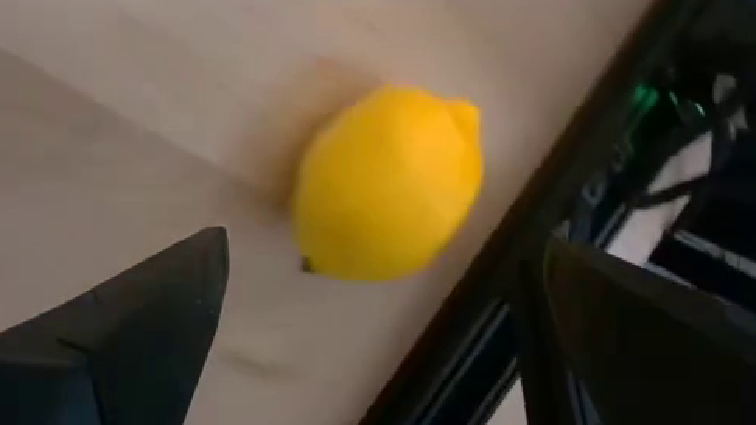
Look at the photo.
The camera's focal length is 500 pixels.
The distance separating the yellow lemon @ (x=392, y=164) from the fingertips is 2 inches.
